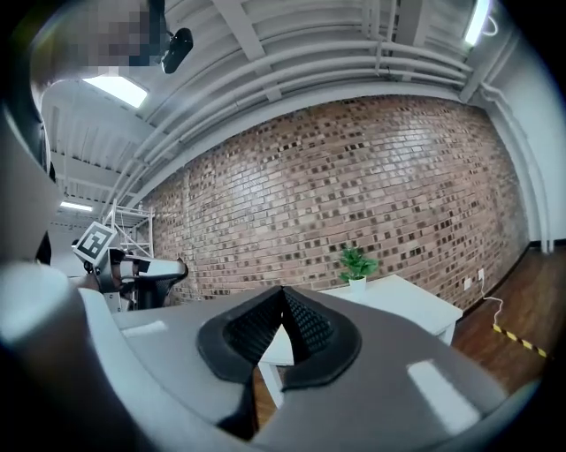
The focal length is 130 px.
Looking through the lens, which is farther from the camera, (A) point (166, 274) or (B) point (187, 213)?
(B) point (187, 213)

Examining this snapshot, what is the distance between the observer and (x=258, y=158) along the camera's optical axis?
112.1cm

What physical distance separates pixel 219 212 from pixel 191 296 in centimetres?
98.0

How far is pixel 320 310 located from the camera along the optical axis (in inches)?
2.66

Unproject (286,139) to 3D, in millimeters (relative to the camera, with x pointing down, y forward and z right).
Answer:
(-716, 1073, 22)

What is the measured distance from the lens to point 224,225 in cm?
113.5

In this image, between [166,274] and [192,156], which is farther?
[192,156]

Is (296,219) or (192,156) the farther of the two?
(192,156)

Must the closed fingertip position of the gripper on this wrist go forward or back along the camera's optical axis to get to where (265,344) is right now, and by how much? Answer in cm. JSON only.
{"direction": "back", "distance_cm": 2.7}

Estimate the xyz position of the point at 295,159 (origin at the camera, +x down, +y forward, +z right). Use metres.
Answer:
(-0.503, 1.027, 0.099)

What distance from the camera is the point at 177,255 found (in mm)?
1281

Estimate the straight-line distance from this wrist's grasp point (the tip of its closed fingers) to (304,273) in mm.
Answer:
880

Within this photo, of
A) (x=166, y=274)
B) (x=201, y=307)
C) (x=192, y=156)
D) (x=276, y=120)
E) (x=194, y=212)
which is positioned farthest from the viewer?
(x=192, y=156)

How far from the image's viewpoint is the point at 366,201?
2.798 feet

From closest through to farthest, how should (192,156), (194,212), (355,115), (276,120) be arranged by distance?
(355,115), (276,120), (194,212), (192,156)

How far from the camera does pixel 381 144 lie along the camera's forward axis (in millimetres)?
853

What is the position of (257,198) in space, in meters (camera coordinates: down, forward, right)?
(-0.190, 1.076, -0.211)

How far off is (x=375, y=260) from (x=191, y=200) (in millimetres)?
1717

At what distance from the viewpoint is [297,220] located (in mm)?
969

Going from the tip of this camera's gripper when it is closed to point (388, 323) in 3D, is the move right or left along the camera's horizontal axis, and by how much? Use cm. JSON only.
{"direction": "right", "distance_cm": 6.0}

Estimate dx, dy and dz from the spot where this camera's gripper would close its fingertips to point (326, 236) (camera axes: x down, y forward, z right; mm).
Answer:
(50, 796, 306)

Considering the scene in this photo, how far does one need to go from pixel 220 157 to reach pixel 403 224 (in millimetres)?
1726

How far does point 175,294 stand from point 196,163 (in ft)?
5.24

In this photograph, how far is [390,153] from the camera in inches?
32.60

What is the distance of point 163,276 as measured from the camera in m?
0.15

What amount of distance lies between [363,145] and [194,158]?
1806 millimetres

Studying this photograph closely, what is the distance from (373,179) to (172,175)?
2315mm
